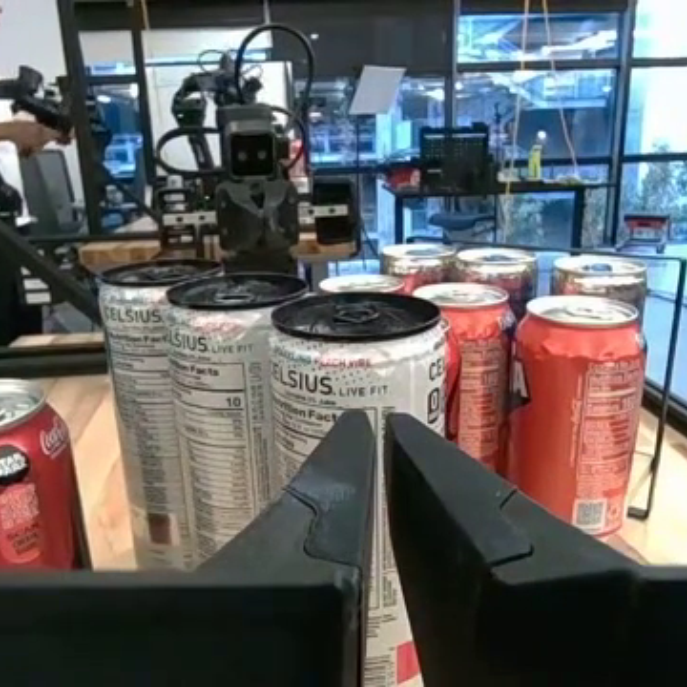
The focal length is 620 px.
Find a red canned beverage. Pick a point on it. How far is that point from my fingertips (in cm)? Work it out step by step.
Where the fingertips would meet: pixel (388, 446), depth ≈ 10.9 cm
Red canned beverage: pixel (472, 304), depth ≈ 33.4 cm
Ahead = object depth − fingertip depth = 33.4 − 10.9 = 22.5 cm
Right of the fingertips ≈ 6.7 cm
Down from the fingertips ≈ -3.8 cm
Straight-line distance = √(ahead² + right² + down²) = √(22.5² + 6.7² + (-3.8)²) = 23.8 cm
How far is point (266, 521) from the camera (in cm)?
6.8
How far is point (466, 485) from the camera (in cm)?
7.6
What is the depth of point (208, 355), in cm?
21.6
